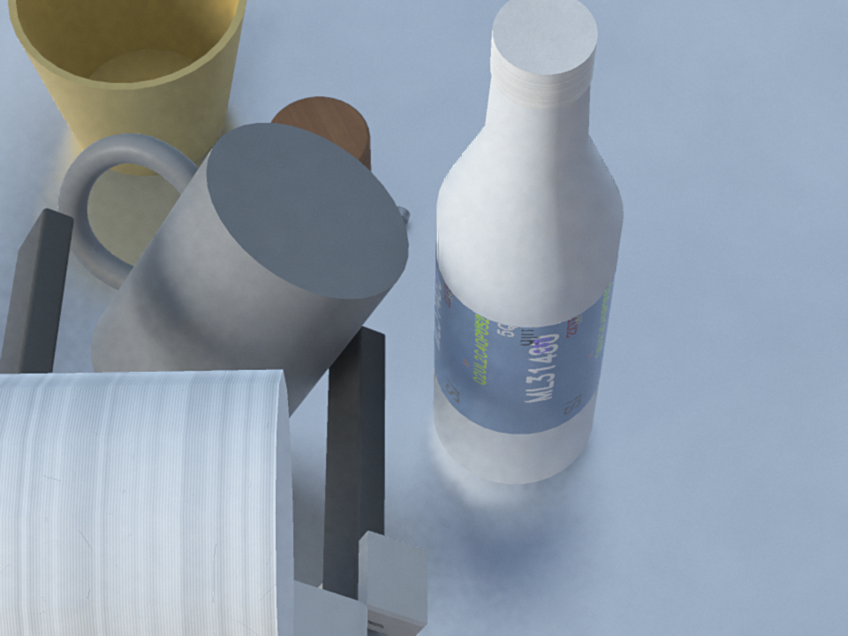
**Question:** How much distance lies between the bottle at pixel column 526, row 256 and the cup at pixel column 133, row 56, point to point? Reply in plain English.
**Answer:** Close to 28.1 cm.

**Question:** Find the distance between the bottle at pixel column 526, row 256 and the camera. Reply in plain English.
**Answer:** The depth is 69.1 cm.

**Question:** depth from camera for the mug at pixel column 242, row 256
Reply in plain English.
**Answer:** The camera is 68.6 cm from the mug at pixel column 242, row 256.

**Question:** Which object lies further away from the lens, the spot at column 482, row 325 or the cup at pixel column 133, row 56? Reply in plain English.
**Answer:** The cup at pixel column 133, row 56 is more distant.

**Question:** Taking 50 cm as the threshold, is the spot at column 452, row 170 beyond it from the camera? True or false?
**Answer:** true

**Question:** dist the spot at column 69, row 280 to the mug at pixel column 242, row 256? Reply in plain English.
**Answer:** Around 19.4 cm, point to point.

